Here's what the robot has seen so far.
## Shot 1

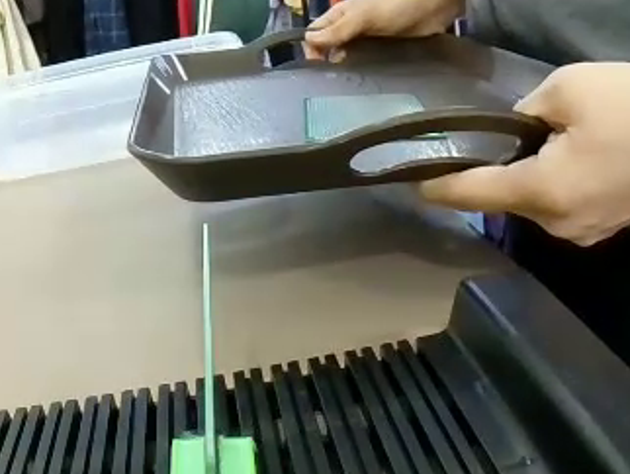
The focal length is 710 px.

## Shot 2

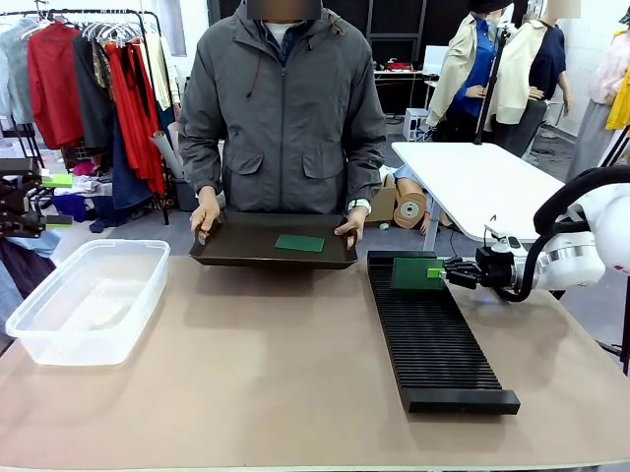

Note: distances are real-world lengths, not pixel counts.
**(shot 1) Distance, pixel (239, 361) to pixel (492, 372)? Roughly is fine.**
12 cm.

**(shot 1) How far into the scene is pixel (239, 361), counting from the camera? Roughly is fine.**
32 cm.

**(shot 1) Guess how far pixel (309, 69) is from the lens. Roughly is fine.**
63 cm.

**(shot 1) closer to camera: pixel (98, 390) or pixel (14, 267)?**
Pixel (98, 390).

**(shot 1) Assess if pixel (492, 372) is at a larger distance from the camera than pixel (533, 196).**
Nope.

